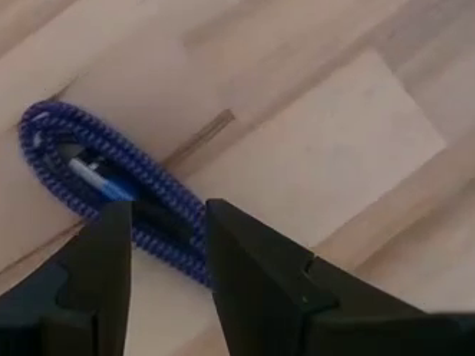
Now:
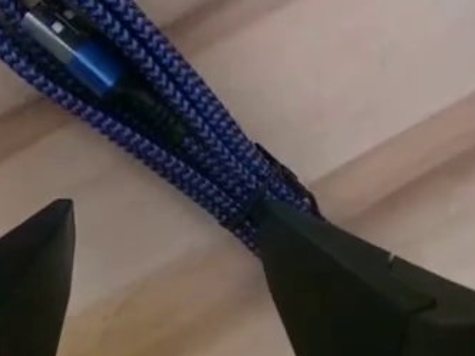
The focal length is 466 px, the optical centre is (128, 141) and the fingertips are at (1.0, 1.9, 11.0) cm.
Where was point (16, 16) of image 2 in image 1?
[62, 165]
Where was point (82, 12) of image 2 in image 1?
[109, 155]
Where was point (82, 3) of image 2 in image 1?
[108, 150]
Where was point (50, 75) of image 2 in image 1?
[89, 201]
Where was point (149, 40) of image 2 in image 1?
[154, 170]
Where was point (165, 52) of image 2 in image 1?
[166, 177]
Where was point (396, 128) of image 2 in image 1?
[359, 206]
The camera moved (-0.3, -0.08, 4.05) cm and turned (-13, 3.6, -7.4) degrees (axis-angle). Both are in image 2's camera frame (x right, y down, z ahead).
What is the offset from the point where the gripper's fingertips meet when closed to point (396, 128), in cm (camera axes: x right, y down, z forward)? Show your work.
Same point in image 1: (359, 206)
Lens distortion: small
With the camera's turn undone = (359, 206) rotated by (13, -3.6, 7.4) degrees = (318, 126)
Parallax in x = 318 - 396 = -78 px
Pixels from centre = 318 - 128 = 190 px
Depth = (focal length · move right - pixels from centre · move ahead) / parallax = (466 · (-0.3) - 190 · 4.05) / (-78) = (-139.8 - 769.5) / (-78) = -909.3 / (-78) = 11.7 cm
Right of the camera = (x - centre x) · depth / focal length = (396 - 128) · 11.7 / 466 = 6.7 cm
Down from the camera = (y - centre y) · depth / focal length = (128 - 141) · 11.7 / 466 = -0.3 cm
Offset = (right, down, depth) - fingertips = (6.7, -0.3, 11.7) - (1.0, 1.9, 11.0) = (5.7, -2.2, 0.7) cm
Is that point where the fingertips would close? no
